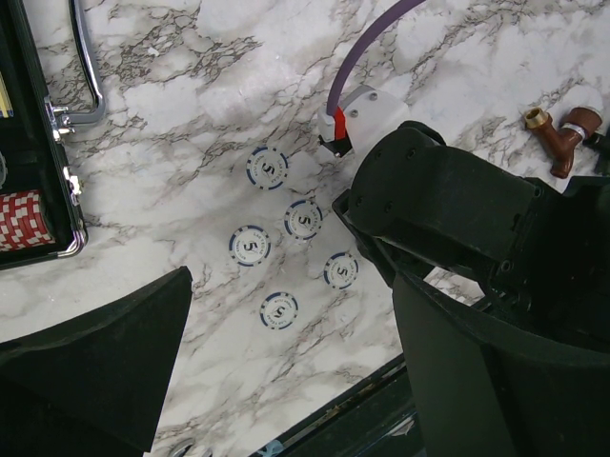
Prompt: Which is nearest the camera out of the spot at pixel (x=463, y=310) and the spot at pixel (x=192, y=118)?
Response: The spot at pixel (x=463, y=310), by the look of it.

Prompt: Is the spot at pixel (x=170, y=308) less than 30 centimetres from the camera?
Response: yep

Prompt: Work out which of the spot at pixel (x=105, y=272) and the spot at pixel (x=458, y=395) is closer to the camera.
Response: The spot at pixel (x=458, y=395), by the look of it.

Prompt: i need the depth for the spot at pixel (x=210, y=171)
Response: Depth: 33.5 centimetres.

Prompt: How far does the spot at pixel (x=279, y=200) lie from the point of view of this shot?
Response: About 36.5 centimetres.

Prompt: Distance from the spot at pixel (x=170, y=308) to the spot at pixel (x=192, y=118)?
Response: Looks like 23.7 centimetres.

